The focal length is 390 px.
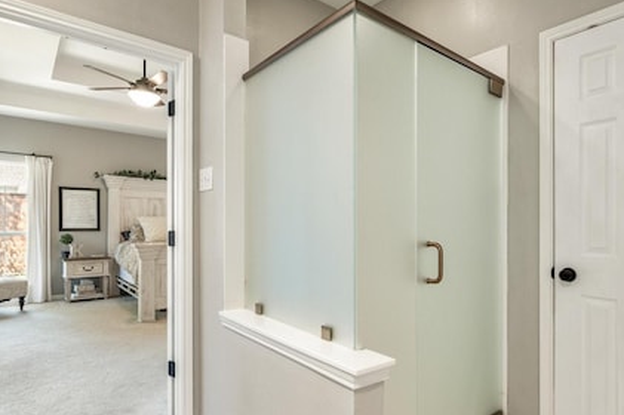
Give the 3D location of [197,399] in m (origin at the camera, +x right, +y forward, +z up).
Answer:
(-0.63, 2.19, -1.09)

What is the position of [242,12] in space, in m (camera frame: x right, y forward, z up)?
(-0.35, 2.17, 1.01)

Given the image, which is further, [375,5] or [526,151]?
[375,5]

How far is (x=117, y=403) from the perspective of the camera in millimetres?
2594

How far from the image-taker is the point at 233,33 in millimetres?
2119

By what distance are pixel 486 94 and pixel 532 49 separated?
31 cm

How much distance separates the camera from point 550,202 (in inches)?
72.4

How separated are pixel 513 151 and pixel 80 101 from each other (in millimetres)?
6123

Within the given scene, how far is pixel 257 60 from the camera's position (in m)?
2.47

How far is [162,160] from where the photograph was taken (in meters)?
7.37

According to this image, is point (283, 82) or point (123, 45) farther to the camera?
point (123, 45)

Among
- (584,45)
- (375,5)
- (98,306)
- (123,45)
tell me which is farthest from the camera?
(98,306)

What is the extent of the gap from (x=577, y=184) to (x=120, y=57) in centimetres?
480

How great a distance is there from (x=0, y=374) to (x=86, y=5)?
2.87m

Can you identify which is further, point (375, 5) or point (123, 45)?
point (375, 5)

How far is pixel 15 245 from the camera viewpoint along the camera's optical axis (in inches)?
250

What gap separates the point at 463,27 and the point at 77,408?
3348 millimetres

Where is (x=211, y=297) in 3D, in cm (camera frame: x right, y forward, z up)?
(-53, 212, -49)

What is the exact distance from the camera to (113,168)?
6.95 metres

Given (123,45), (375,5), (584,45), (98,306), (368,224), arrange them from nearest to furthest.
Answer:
1. (368,224)
2. (584,45)
3. (123,45)
4. (375,5)
5. (98,306)

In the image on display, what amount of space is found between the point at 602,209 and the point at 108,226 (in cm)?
693

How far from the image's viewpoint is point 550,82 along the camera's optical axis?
1.86m

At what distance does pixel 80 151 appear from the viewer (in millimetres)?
6696
